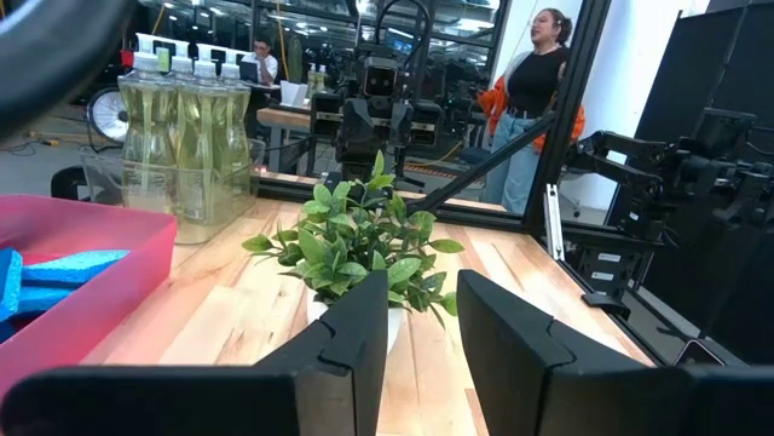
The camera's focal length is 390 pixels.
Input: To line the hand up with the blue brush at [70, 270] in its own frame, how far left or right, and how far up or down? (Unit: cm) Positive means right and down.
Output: (-31.5, 11.4)
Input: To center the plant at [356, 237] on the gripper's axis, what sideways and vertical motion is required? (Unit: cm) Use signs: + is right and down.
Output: (-3.6, 5.7)
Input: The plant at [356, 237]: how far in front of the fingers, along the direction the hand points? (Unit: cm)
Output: 17.8
